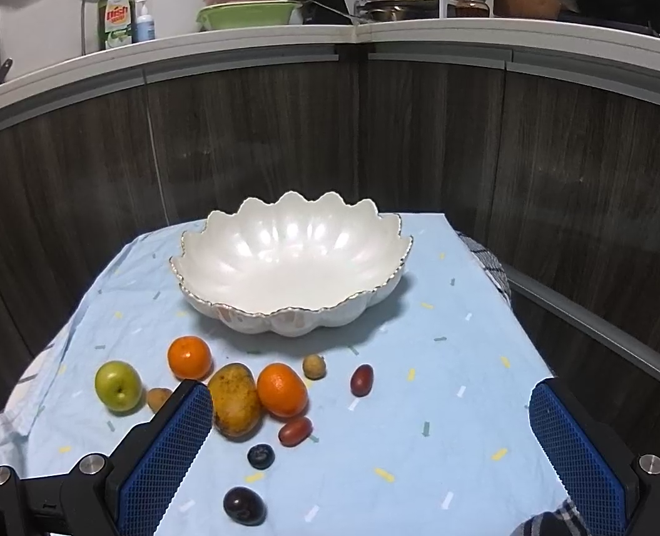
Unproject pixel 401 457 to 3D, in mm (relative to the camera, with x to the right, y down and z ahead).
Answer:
(53, 146, 268)

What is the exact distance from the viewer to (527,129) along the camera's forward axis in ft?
1.53

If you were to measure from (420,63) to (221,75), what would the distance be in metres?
0.36

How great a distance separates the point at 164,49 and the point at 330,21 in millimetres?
757

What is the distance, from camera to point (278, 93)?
70.1 cm

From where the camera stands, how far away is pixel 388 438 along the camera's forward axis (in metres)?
0.29

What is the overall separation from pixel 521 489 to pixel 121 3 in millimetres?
1262

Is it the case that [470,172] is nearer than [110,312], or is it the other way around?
[110,312]

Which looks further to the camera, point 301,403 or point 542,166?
point 542,166

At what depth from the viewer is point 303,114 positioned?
29.55 inches

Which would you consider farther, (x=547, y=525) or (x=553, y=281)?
(x=553, y=281)

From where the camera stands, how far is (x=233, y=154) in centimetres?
71.5

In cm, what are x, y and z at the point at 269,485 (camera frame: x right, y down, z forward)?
(-4.9, 16.2, 25.4)

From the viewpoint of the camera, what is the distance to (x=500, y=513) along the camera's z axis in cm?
21.1

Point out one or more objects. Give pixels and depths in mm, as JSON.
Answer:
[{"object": "bowl", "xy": [296, 323], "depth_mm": 350}]

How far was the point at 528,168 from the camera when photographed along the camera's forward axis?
48.5 cm

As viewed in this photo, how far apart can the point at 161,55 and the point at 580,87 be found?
0.64m

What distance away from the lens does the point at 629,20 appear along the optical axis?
1.311ft
